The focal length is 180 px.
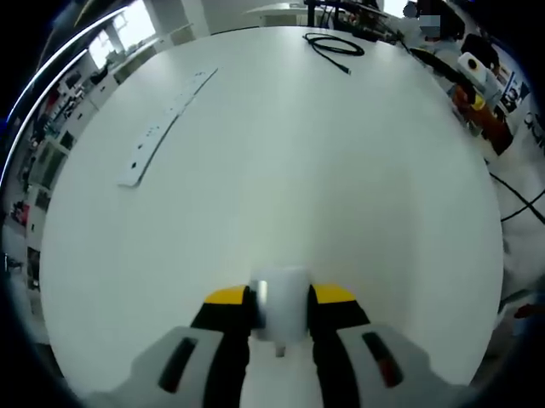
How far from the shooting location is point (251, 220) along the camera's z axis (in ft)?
0.501

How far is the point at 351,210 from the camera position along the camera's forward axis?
5.88 inches

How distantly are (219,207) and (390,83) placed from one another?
1.208ft

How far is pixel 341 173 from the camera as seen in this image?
0.164 meters

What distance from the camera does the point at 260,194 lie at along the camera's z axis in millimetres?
162

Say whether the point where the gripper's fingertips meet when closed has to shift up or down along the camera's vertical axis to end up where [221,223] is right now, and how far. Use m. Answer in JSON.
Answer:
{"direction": "up", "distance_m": 0.033}

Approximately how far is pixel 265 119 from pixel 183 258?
178 millimetres

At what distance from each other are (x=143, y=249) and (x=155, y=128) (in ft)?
0.634

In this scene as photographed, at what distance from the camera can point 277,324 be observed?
8.5cm

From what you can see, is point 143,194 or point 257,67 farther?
point 257,67

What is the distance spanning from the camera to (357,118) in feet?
0.636

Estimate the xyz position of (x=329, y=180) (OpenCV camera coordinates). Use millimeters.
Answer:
(49, -21, 162)

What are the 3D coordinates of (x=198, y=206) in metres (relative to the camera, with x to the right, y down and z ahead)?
(-0.075, 0.003, 0.162)

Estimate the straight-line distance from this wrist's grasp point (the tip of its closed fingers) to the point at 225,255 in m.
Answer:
0.045

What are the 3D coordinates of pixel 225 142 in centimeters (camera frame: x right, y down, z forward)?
(-5.9, -7.0, 19.1)

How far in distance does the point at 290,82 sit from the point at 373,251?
0.260 meters

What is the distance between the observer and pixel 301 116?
199mm

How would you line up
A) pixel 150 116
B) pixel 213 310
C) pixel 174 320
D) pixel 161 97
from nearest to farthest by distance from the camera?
pixel 213 310, pixel 174 320, pixel 150 116, pixel 161 97

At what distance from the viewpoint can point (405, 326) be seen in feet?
0.332

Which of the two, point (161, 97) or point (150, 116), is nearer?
point (150, 116)

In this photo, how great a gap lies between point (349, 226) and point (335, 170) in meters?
0.056

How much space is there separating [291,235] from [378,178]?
105 millimetres

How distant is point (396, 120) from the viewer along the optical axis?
0.192 metres

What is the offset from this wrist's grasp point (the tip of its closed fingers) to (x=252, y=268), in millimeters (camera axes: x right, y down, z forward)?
(-17, 1, 13)

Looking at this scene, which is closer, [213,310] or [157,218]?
[213,310]

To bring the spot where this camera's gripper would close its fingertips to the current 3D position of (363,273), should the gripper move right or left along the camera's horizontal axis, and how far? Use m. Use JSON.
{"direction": "right", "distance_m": 0.074}

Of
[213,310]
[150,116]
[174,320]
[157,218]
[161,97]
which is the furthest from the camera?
[161,97]
